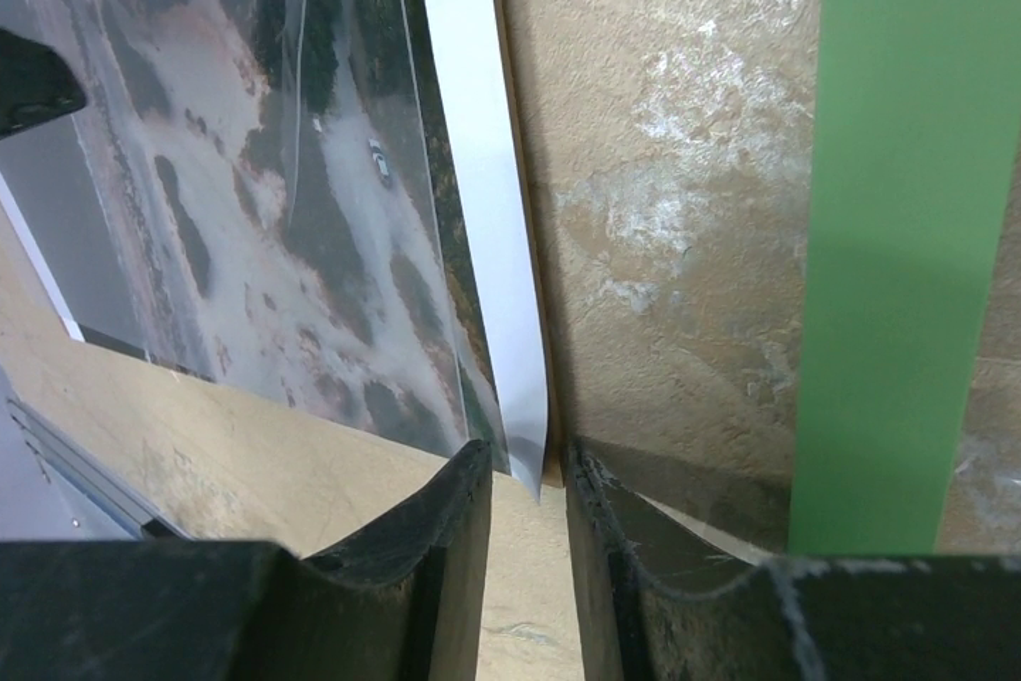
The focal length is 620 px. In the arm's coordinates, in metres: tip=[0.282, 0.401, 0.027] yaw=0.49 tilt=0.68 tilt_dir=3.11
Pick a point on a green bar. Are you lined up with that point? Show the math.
Green bar: at (926, 60)
Going straight down, the gripper lands at: (535, 449)
Offset right in the image ≈ 0.062 m
Offset up in the image ≈ 0.089 m
Image right, in the arm's axes = (cos(yaw), sin(yaw)) = (cos(0.49), sin(0.49)) = (0.882, 0.471)
Image up, in the arm's axes = (-sin(yaw), cos(yaw)) = (-0.471, 0.882)
Move = offset right * image right + offset up * image up = 0.062 * (0.882, 0.471) + 0.089 * (-0.471, 0.882) = (0.013, 0.108) m
Goal = tip + move = (0.282, 0.401) + (0.013, 0.108) = (0.295, 0.509) m
Length of the move = sqrt(0.013^2 + 0.108^2) = 0.109 m
Lined up (within 0.02 m)? 0.109 >= 0.02, so no
